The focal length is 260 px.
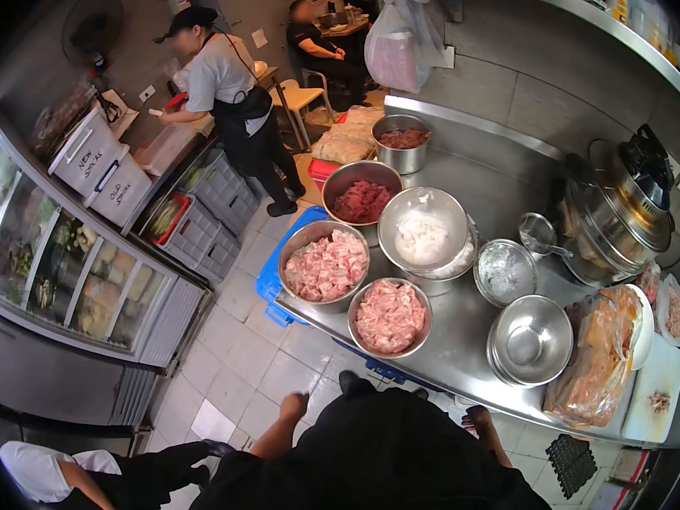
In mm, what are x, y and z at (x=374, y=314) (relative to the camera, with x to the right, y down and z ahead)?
(69, 121, 520)

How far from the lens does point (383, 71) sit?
0.577 m

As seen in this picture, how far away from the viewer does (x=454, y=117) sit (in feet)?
3.527

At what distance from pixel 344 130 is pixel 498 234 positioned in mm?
729

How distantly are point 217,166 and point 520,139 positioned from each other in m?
1.680

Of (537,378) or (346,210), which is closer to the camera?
(537,378)

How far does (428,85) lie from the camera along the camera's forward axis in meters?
0.604

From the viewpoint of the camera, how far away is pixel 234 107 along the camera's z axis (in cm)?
107.0

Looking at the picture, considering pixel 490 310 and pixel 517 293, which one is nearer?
pixel 517 293

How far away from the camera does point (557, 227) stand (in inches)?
20.05

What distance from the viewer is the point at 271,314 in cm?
99.0

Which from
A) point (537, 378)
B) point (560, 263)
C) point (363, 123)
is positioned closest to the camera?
point (537, 378)

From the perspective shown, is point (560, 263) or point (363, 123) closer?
point (560, 263)

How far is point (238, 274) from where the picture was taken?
1.826 metres

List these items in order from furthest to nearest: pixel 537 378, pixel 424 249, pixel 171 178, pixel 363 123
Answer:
pixel 171 178 → pixel 363 123 → pixel 424 249 → pixel 537 378

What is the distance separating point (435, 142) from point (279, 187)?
1.164m

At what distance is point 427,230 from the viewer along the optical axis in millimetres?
514

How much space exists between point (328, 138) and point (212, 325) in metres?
1.485

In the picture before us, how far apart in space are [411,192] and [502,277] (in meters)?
0.318

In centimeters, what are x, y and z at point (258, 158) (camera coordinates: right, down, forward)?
(-48.6, -56.7, 141.9)

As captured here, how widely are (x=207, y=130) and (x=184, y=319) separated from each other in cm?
125.2

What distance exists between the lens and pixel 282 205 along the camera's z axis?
5.909 ft

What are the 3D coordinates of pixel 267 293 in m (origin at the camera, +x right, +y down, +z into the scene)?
(-0.292, 0.152, 1.011)
